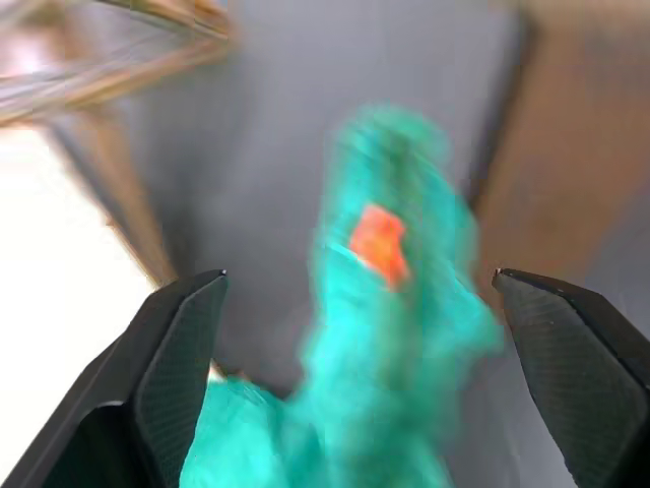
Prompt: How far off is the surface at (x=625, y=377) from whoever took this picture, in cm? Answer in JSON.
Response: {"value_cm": 6.3}

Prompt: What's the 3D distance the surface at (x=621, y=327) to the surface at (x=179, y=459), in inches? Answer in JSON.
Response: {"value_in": 3.3}

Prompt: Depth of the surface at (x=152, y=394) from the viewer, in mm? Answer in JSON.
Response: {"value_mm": 64}

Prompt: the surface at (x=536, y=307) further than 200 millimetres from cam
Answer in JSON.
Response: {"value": false}

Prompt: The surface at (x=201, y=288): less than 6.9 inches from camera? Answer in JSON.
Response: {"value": true}

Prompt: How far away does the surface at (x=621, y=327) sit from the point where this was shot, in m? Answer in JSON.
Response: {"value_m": 0.070}

